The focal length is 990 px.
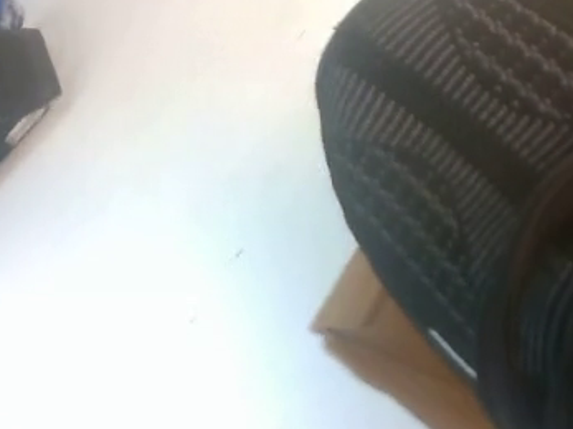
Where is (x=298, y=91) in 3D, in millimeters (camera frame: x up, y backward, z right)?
(83, -667, 8)

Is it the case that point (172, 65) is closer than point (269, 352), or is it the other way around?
point (269, 352)

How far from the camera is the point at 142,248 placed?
2.315 feet

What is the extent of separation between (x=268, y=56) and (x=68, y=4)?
0.302 m

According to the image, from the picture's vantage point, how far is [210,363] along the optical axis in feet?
2.014

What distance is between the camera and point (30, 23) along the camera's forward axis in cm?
95.7

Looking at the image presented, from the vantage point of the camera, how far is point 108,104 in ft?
2.664

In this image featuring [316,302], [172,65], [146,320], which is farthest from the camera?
[172,65]

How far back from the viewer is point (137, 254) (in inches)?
27.81

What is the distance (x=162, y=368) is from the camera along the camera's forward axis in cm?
64.1

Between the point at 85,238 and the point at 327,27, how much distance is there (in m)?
0.246

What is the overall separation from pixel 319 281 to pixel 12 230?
13.62 inches

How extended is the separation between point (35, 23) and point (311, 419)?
0.559 meters

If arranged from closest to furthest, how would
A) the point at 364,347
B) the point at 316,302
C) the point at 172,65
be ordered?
the point at 364,347 → the point at 316,302 → the point at 172,65

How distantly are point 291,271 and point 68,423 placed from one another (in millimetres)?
199

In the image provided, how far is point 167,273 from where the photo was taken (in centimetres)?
67.7

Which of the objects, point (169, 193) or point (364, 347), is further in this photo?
point (169, 193)

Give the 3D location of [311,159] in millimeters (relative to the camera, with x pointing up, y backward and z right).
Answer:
(35, -631, 16)

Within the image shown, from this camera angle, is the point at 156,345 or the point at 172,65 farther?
the point at 172,65

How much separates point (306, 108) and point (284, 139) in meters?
0.025

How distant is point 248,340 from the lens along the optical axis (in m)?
0.601

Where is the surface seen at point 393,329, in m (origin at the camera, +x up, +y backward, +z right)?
(-0.045, -0.388, 0.042)

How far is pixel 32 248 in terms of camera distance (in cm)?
79.6
